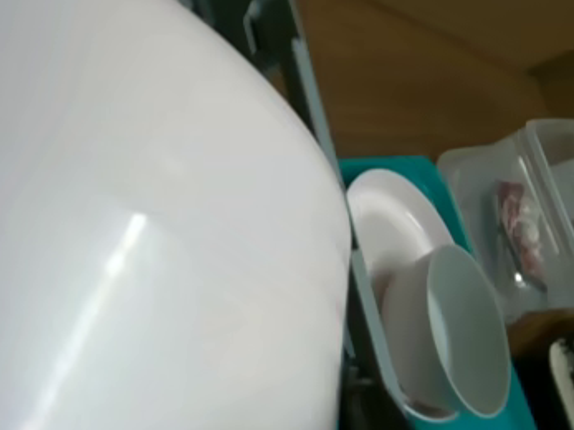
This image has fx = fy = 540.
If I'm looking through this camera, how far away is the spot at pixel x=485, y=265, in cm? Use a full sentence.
Relative to the camera, the spot at pixel x=485, y=265 sits at a depth of 55 cm.

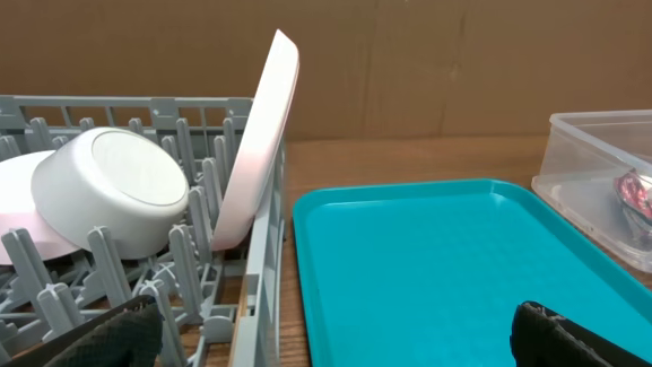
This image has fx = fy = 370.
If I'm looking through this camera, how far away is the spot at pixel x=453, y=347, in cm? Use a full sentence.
Relative to the camera, the spot at pixel x=453, y=347 sits at a depth of 28 cm.

